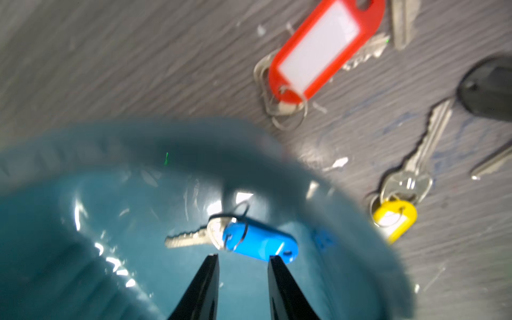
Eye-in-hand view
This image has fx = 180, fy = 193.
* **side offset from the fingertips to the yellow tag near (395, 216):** Right by 79 millimetres
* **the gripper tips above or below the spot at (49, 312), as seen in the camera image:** Above
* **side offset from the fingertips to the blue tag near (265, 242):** Right by 10 millimetres
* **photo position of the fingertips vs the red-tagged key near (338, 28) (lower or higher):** Lower
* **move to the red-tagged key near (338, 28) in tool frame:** Right by 33 millimetres; up by 99 millimetres; forward by 17 millimetres
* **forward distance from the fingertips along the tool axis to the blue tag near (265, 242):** 15 millimetres
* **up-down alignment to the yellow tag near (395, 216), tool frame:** Up by 20 millimetres
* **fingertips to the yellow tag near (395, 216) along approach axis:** 12 millimetres
